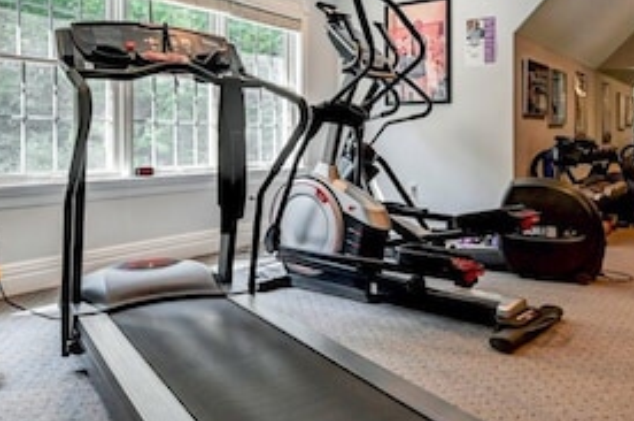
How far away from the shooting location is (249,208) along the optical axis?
187 inches

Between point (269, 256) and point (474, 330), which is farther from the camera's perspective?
point (269, 256)

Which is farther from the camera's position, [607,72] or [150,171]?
[607,72]

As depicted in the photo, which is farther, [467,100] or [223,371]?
[467,100]

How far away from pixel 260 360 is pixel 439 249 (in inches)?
57.0

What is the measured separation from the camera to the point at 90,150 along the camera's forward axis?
3.77 meters

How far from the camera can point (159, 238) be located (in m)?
4.19

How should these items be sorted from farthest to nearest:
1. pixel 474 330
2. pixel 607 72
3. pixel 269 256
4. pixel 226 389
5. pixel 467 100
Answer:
pixel 607 72
pixel 467 100
pixel 269 256
pixel 474 330
pixel 226 389

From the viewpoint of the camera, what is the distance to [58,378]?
2.35m

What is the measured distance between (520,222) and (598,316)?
0.61 meters

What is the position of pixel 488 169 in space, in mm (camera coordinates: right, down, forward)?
(1552, -411, 5153)

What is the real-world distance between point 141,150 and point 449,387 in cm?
274

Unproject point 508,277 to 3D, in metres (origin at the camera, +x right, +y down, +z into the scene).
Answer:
(1.31, 0.42, 3.99)

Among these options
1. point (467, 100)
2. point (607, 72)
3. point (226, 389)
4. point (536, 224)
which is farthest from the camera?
point (607, 72)

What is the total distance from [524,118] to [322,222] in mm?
2658

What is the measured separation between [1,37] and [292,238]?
7.02 feet

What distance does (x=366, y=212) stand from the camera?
3.40 meters

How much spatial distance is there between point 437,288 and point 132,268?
1.60 metres

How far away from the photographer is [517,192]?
378 cm

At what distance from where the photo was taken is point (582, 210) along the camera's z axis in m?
3.67

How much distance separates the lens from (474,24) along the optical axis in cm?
498

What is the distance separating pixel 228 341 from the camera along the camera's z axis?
2247mm

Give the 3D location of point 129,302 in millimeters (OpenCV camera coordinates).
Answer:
(-817, 377, 2574)
